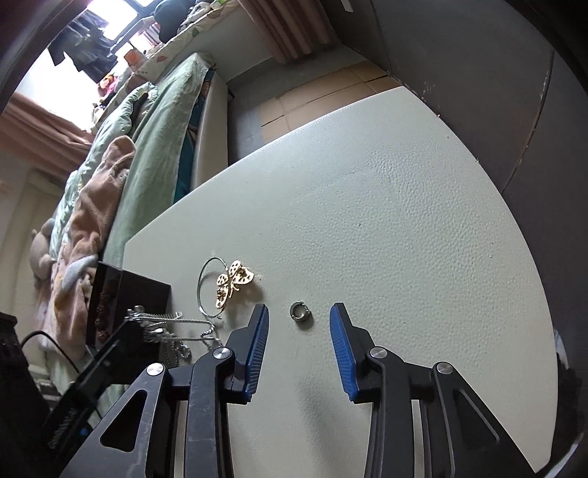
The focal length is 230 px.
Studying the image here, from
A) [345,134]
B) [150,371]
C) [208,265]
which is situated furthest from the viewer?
[208,265]

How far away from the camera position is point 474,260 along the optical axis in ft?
0.34

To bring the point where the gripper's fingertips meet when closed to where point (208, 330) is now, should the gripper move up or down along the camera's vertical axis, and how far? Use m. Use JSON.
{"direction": "down", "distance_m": 0.028}

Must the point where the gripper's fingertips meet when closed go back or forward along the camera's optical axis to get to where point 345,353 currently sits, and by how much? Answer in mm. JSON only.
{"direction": "back", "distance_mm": 47}

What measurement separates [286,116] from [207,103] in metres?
0.37

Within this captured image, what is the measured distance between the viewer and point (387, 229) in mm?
135

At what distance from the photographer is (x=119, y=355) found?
0.10 metres

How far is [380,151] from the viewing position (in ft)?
0.50

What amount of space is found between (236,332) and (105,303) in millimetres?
232

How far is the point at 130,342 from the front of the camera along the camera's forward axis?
0.11 metres

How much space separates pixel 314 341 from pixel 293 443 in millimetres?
79

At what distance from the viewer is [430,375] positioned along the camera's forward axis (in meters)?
0.07

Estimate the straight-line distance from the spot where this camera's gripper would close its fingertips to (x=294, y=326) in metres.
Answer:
0.02

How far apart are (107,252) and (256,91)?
129.8cm

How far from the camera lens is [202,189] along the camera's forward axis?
0.23 m

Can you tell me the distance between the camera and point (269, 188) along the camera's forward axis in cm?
19.0

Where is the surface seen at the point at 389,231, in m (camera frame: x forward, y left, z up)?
(0.135, -0.058, 0.014)

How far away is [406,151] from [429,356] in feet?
0.46

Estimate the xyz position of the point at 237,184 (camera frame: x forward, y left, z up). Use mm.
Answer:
(210, 59, 67)

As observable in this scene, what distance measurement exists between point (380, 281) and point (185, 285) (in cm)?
17.4

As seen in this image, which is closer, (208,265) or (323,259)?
(323,259)

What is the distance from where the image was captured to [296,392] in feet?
0.42

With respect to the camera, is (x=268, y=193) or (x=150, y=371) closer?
(x=150, y=371)

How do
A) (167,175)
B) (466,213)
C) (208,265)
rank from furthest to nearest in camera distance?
(167,175), (208,265), (466,213)

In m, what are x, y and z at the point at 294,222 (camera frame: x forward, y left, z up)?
(0.168, 0.002, 0.023)

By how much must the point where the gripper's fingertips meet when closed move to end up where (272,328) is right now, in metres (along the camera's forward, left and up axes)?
(0.021, 0.018, -0.015)
